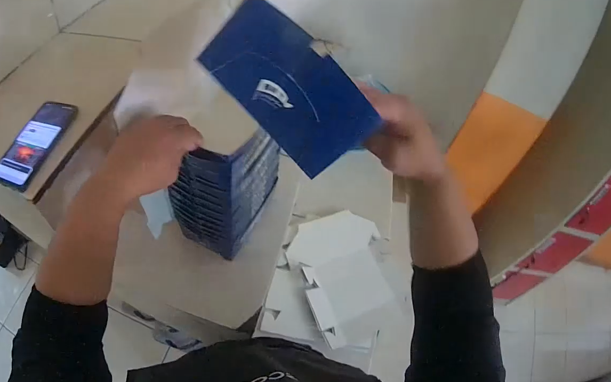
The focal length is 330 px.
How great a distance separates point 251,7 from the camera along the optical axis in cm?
17.4

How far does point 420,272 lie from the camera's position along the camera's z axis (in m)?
0.387

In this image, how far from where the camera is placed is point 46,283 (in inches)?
10.00

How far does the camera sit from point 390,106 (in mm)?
276

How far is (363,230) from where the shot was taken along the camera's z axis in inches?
36.10

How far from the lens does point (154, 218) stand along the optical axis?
0.471m

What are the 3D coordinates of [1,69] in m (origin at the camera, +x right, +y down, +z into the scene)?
(-0.596, -0.231, 0.407)

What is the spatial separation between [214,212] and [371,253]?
541mm

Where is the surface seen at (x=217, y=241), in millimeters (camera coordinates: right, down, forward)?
(-141, 85, 521)

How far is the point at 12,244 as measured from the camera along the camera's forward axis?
1.065m

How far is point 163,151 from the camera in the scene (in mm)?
300

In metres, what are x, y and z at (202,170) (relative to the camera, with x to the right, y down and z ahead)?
(-0.130, -0.025, 0.400)

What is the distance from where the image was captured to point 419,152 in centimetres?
29.5
